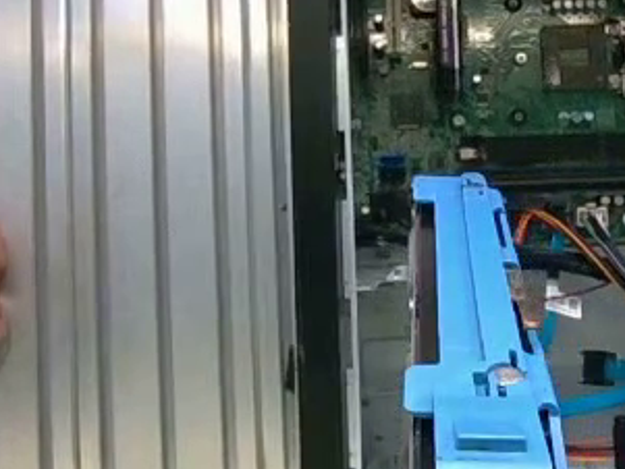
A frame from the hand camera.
Operator: I'd like the distance from the camera to the point at <455, 156>. Reply in plain English.
Robot: The estimated depth of the point at <455, 156> from the camera is 51.6 centimeters.
Operator: I'd like the distance from the camera to the point at <206, 11>. Reply in plain English.
Robot: The estimated depth of the point at <206, 11> from the camera is 56.1 centimeters.
Operator: I'd like the distance from the camera to the point at <119, 191>. Reply in plain English.
Robot: The estimated depth of the point at <119, 191> from the camera is 56.5 centimeters.
Operator: I'd like the distance from the camera to the point at <252, 449>. Reply in plain English.
Robot: The estimated depth of the point at <252, 449> from the camera is 55.0 centimeters.
Operator: I'd like the distance from the camera to the point at <71, 146>. Reply in plain English.
Robot: The estimated depth of the point at <71, 146> from the camera is 57.1 centimeters.
